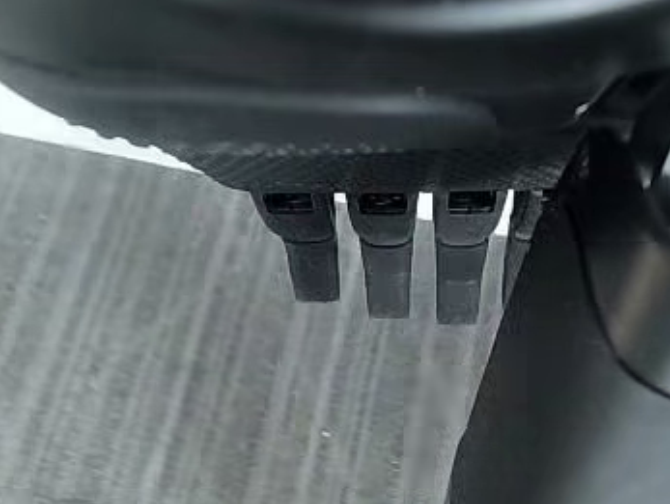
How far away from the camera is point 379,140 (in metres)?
0.067

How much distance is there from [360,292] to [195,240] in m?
0.192

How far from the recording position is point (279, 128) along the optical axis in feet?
0.214

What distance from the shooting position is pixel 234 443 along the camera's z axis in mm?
626

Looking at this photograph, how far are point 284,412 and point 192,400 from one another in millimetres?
97

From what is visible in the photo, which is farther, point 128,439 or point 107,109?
point 128,439

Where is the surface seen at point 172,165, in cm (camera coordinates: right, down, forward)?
(-18.2, -9.7, 72.2)

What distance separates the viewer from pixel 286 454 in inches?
24.44

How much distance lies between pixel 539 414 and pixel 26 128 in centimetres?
77.5

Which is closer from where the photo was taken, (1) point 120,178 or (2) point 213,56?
(2) point 213,56

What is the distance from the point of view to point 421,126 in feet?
0.201

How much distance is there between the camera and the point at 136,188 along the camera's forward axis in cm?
71.4

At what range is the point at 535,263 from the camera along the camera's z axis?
62 millimetres

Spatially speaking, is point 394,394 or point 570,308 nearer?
point 570,308

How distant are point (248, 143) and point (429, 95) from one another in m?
0.024

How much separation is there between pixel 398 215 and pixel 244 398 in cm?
54.3

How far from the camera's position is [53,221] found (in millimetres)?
705

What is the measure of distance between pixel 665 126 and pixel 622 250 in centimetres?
1.2

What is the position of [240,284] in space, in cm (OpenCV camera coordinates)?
(-10.3, 3.8, 67.2)

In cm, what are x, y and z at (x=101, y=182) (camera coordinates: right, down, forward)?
(-25.7, -7.5, 71.7)

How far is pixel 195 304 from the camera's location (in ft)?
2.197
